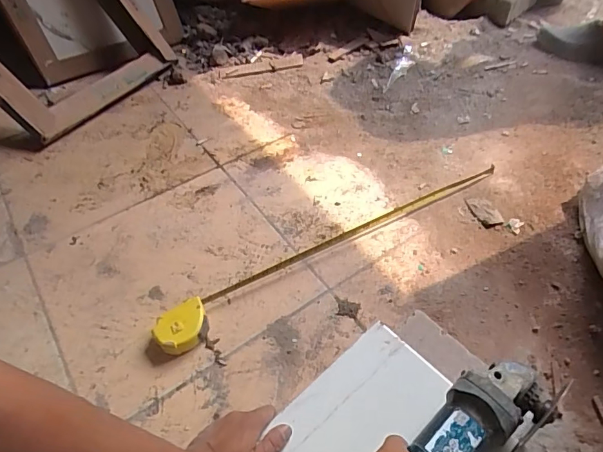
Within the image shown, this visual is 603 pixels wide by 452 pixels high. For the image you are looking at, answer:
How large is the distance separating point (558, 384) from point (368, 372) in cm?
28.7

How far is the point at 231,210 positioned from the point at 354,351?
41.1cm

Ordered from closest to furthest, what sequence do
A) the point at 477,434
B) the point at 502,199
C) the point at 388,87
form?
the point at 477,434, the point at 502,199, the point at 388,87

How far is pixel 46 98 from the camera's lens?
46.24 inches

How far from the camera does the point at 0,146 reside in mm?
1058

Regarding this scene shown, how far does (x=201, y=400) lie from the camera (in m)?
0.65

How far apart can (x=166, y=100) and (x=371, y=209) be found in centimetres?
61.8

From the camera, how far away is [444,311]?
27.75 inches

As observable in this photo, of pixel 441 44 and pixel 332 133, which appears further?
pixel 441 44

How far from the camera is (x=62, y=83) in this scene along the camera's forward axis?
1.20 metres

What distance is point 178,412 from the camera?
2.100ft

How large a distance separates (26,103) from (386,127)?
0.80 m

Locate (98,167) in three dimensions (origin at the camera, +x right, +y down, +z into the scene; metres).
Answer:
(-0.440, -0.127, 0.999)

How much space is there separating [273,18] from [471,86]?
0.61 meters

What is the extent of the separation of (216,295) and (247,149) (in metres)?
0.39

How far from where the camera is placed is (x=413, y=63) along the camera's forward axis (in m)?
1.18

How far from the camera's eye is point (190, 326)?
690mm

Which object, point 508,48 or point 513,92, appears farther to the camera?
point 508,48

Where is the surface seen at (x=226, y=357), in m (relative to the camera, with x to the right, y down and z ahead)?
(-0.113, 0.200, 0.685)

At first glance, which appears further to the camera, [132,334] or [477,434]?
[132,334]

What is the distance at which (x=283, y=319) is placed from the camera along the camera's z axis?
71.9 cm

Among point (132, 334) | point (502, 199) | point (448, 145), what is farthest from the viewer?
point (448, 145)

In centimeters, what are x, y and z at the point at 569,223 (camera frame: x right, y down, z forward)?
(48.8, -0.4, 77.8)
